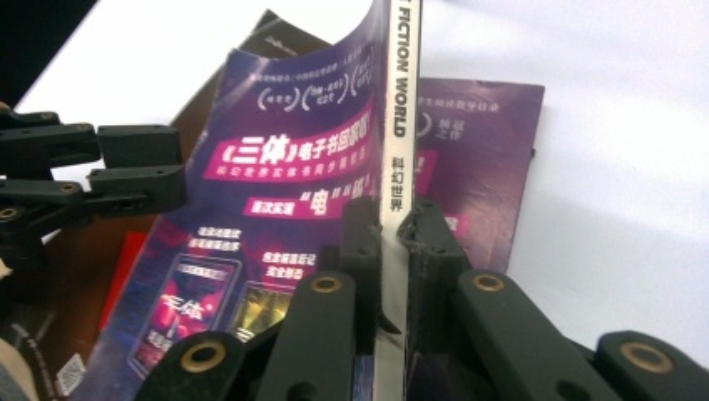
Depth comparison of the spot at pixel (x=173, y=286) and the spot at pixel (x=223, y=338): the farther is the spot at pixel (x=173, y=286).
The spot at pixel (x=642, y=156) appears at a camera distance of 6.1 inches.
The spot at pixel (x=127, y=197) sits 6.7 inches from the camera.
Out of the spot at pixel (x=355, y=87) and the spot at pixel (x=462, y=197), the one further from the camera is the spot at pixel (x=355, y=87).
